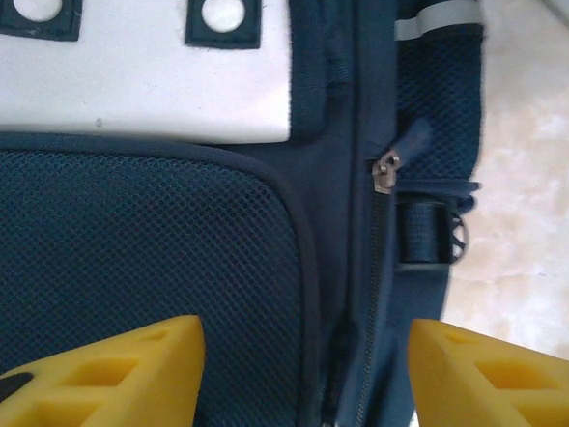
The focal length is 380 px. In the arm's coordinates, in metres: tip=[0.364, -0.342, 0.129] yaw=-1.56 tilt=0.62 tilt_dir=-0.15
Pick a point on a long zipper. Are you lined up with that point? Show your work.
Long zipper: pixel (374, 242)
Spot straight below the gripper: (298, 323)
Error right in the picture: about 0.029 m
Error up in the picture: about 0.026 m
Picture right, in the arm's axes = (cos(yaw), sin(yaw)) = (cos(-1.56), sin(-1.56)) = (0.011, -1.000)
Picture up, in the arm's axes = (-sin(yaw), cos(yaw)) = (1.000, 0.011)
Move = error right * picture right + error up * picture up = 0.029 * (0.011, -1.000) + 0.026 * (1.000, 0.011) = (0.026, -0.029) m
Goal = tip + move = (0.364, -0.342) + (0.026, -0.029) = (0.390, -0.371) m
Length of the move = sqrt(0.026^2 + (-0.029)^2) = 0.039 m
Lined up (within 0.02 m)? 0.039 >= 0.02, so no
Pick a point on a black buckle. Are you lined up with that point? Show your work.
Black buckle: pixel (430, 231)
Spot straight below the gripper: (298, 323)
Error right in the picture: about 0.059 m
Error up in the picture: about 0.031 m
Picture right, in the arm's axes = (cos(yaw), sin(yaw)) = (cos(-1.56), sin(-1.56)) = (0.011, -1.000)
Picture up, in the arm's axes = (-sin(yaw), cos(yaw)) = (1.000, 0.011)
Move = error right * picture right + error up * picture up = 0.059 * (0.011, -1.000) + 0.031 * (1.000, 0.011) = (0.032, -0.059) m
Goal = tip + move = (0.364, -0.342) + (0.032, -0.059) = (0.396, -0.401) m
Length of the move = sqrt(0.032^2 + (-0.059)^2) = 0.067 m
Lined up (within 0.02 m)? 0.067 >= 0.02, so no
